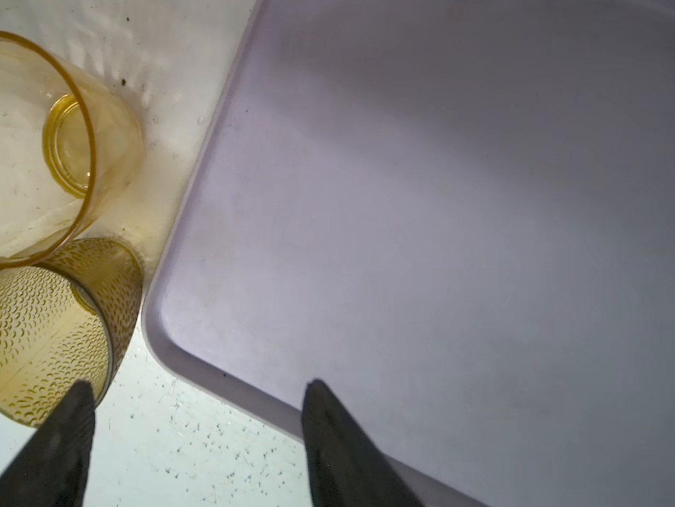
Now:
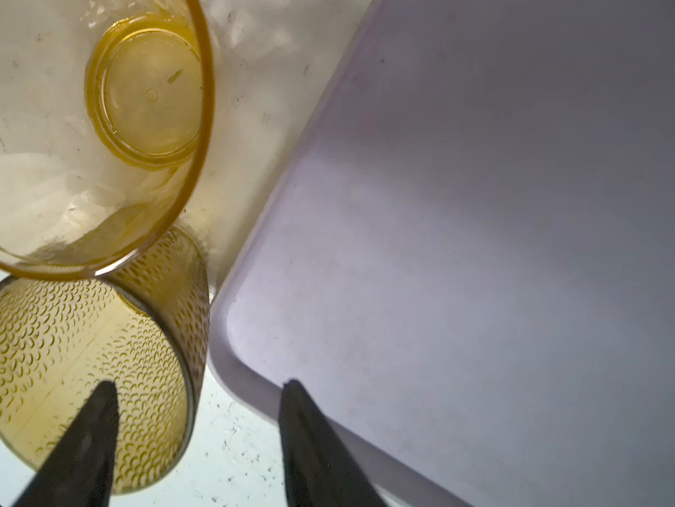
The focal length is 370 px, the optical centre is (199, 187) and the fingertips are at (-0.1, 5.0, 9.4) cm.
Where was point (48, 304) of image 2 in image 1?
[18, 305]
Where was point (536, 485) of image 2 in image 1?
[405, 418]
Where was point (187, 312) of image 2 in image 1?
[109, 290]
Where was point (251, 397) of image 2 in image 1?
[185, 372]
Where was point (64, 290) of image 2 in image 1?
[31, 295]
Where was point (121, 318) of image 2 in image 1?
[78, 318]
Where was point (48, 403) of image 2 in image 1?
[19, 376]
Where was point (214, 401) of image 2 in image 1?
[159, 382]
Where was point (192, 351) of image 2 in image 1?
[114, 320]
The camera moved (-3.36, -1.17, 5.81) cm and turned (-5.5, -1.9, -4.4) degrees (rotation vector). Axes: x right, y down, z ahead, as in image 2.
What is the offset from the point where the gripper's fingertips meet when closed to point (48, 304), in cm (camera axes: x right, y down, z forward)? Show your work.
Same point in image 1: (18, 305)
Lens distortion: small
With the camera's turn undone = (18, 305) rotated by (5.5, 1.9, 4.4) degrees = (30, 252)
Parallax in y = 252 - 304 = -52 px
Pixels from centre = 252 - 187 = 65 px
Depth = (focal length * move down - pixels from centre * move ahead) / parallax = (370 * (-1.17) - 65 * 5.81) / (-52) = (-432.9 - 377.65) / (-52) = -810.55 / (-52) = 15.6 cm
Right of the camera: about -6.4 cm
Down from the camera: about 4.6 cm
From the fingertips = (right, down, depth) - fingertips = (-6.4, 4.6, 15.6) - (-0.1, 5.0, 9.4) = (-6.3, -0.4, 6.2) cm
If I closed now, would that point be between the fingertips? no
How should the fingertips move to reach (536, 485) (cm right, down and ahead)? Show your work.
Same point in image 1: (405, 418)
Lens distortion: small
With the camera's turn undone = (405, 418) rotated by (5.5, 1.9, 4.4) degrees = (393, 390)
Parallax in x = 393 - 536 = -143 px
Pixels from centre = 393 - 199 = 194 px
Depth = (focal length * move right - pixels from centre * move ahead) / parallax = (370 * (-3.36) - 194 * 5.81) / (-143) = (-1243.2 - 1127.14) / (-143) = -2370.34 / (-143) = 16.6 cm
Right of the camera: about 15.2 cm
Down from the camera: about 12.6 cm
From the fingertips = (right, down, depth) - fingertips = (15.2, 12.6, 16.6) - (-0.1, 5.0, 9.4) = (15.3, 7.6, 7.2) cm
If I closed now, would that point be between the fingertips? no
